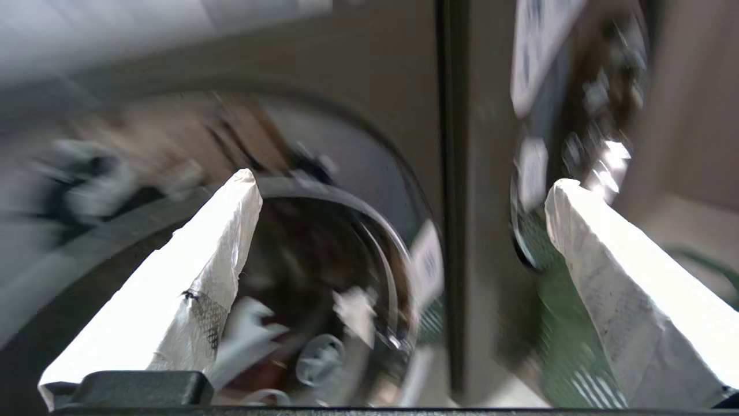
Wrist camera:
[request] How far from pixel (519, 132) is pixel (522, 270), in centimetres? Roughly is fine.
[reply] 30 centimetres
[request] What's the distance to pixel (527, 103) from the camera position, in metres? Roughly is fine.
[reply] 0.51 metres
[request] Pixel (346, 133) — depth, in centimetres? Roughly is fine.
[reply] 34 centimetres
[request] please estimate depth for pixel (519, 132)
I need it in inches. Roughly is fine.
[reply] 21 inches
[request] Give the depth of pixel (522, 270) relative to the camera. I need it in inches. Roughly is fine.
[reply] 28 inches
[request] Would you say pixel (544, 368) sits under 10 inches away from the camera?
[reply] no
